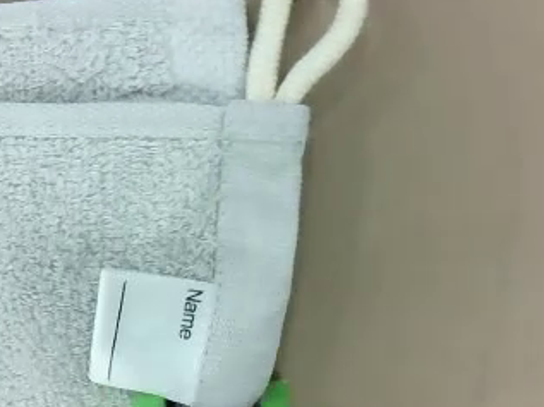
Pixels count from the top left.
### Say the depth of pixel (163, 12).
4.9 inches

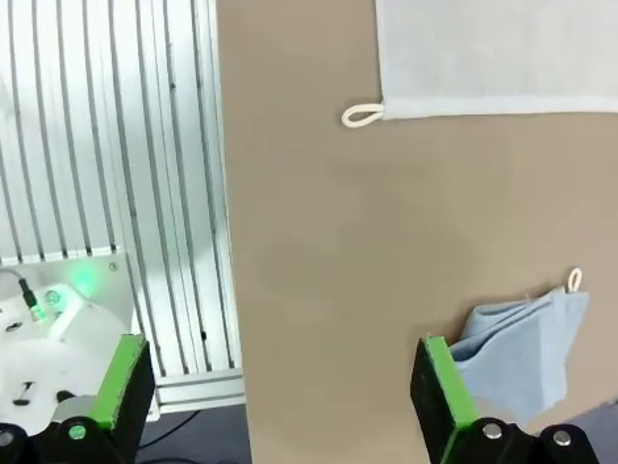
### Say the depth of pixel (593, 183).
18.8 inches

